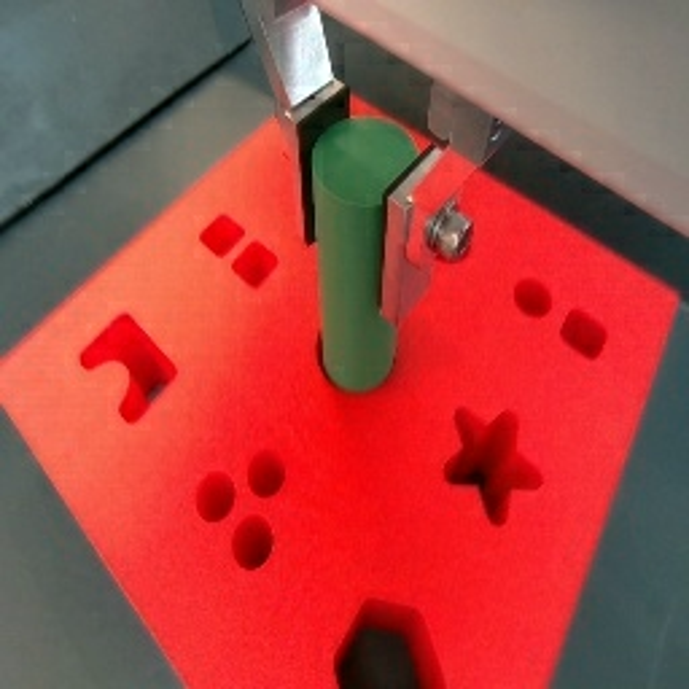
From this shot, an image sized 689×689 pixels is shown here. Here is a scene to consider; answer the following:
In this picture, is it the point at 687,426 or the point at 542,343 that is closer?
the point at 542,343

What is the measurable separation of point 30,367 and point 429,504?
0.575ft

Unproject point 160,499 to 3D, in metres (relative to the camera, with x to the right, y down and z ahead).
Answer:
(-0.066, 0.044, 0.157)

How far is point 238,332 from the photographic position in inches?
7.48

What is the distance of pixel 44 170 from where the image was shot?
297mm

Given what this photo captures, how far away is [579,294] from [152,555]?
7.95 inches

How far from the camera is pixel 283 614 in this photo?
14.0 cm

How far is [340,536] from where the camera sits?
151 millimetres

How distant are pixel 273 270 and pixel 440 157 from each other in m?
0.121

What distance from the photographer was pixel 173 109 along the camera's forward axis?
0.342m

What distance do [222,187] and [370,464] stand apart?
144 mm

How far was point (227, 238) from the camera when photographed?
0.227 metres

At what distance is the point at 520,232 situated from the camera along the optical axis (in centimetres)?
21.6

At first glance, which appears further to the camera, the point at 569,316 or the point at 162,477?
the point at 569,316

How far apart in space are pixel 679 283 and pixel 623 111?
0.252 m

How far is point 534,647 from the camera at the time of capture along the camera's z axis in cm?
13.6

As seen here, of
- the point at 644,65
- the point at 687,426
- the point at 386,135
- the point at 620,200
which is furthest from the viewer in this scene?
the point at 620,200

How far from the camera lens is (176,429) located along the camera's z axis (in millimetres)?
170

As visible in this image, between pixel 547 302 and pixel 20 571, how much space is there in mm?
266

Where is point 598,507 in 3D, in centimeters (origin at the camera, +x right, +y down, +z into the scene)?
(9.8, 4.6, 15.5)

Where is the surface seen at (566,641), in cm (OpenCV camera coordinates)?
(9.9, 9.7, 18.0)

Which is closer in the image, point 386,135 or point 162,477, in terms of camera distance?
point 386,135

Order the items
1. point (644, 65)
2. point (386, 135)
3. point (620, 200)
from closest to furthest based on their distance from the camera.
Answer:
point (644, 65), point (386, 135), point (620, 200)
